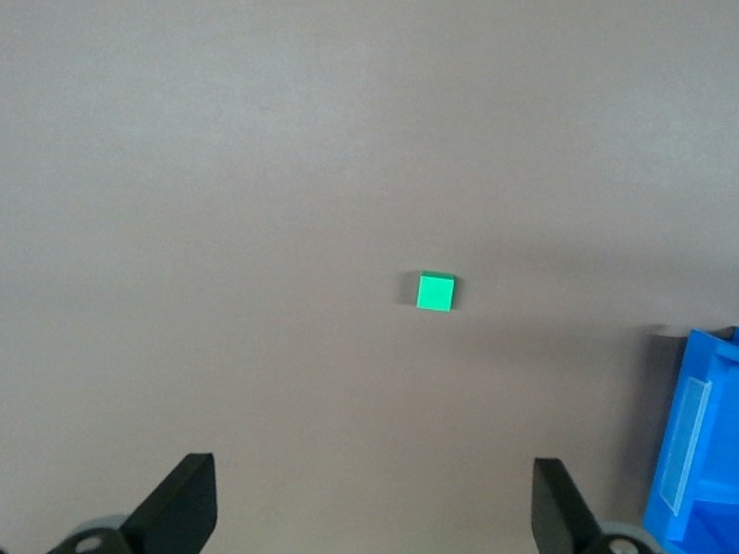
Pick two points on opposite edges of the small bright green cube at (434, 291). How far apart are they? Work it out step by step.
Real size ~ 3.9 cm
Opposite edges: (433, 309), (437, 273)
Size in the image = sqrt((437 - 433)**2 + (309 - 273)**2) = 36 px
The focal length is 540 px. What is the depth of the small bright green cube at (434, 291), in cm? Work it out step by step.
Depth = focal length * real size / size in the image = 540 * 3.9 / 36 = 58.5 cm
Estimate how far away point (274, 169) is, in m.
0.561
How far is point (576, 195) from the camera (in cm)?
56.1
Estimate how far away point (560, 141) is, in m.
0.550
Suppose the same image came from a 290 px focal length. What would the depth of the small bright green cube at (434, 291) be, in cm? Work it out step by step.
Depth = focal length * real size / size in the image = 290 * 3.9 / 36 = 31.4 cm
